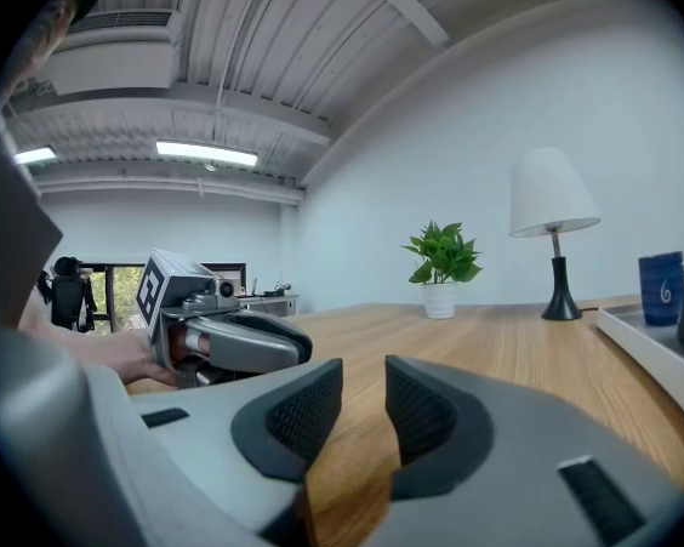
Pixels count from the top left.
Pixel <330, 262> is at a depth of 7 ft.
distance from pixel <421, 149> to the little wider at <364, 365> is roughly 5 ft
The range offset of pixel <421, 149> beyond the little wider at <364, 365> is 3 ft.
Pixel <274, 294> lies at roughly 8 ft from the camera.
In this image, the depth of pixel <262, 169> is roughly 9 ft.
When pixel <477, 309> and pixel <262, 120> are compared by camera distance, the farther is pixel <262, 120>.
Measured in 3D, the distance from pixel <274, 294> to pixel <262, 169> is 7 ft.
